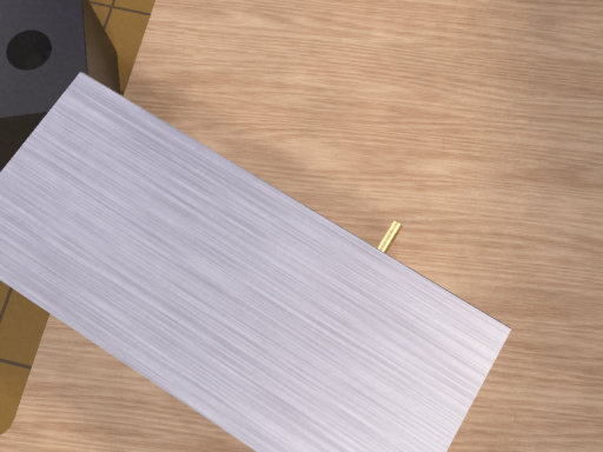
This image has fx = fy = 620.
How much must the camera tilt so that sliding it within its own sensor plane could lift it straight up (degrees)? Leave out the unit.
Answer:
75
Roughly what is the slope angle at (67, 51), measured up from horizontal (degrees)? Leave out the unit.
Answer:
0
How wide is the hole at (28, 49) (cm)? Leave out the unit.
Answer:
2.3
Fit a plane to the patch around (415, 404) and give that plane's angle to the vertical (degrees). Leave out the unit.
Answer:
90
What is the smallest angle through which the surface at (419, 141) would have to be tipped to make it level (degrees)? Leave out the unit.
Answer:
0
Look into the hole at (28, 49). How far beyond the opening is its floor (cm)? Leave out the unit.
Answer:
1.9
